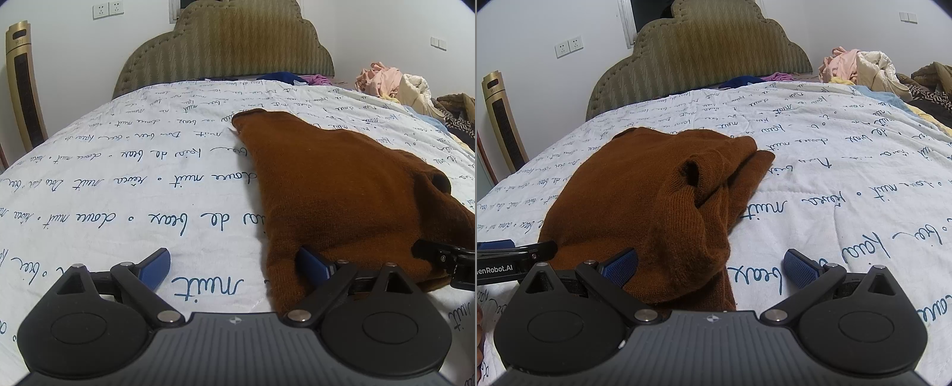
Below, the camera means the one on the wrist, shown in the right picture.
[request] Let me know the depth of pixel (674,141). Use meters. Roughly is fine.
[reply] The depth is 0.22m.
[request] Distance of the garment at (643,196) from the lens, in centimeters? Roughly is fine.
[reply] Looks like 17cm.
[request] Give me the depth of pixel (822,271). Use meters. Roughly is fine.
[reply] It's 0.09m away.
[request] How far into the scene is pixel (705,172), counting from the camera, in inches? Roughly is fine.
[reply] Pixel (705,172) sits about 5in away.
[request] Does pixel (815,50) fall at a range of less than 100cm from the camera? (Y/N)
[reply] N
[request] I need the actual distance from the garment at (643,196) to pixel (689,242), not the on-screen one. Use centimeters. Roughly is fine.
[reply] It comes to 9cm.
